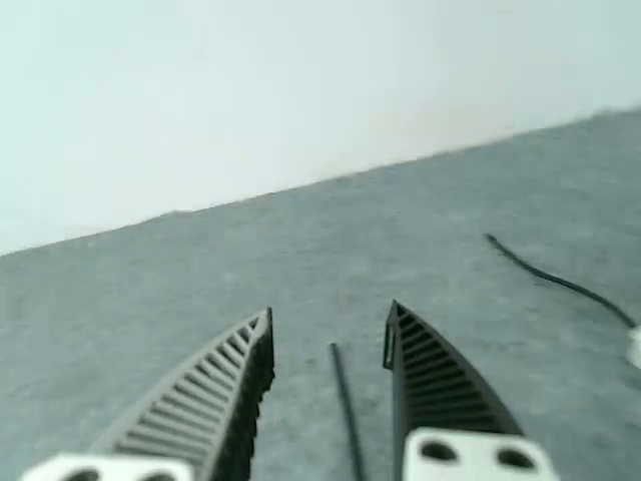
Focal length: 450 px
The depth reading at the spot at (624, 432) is 25.6 centimeters.
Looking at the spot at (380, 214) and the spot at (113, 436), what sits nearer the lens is the spot at (113, 436).
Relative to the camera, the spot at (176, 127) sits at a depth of 42.6 centimeters.
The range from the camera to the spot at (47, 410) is 32.2 centimeters.
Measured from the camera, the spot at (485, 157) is 48.5 centimeters away.
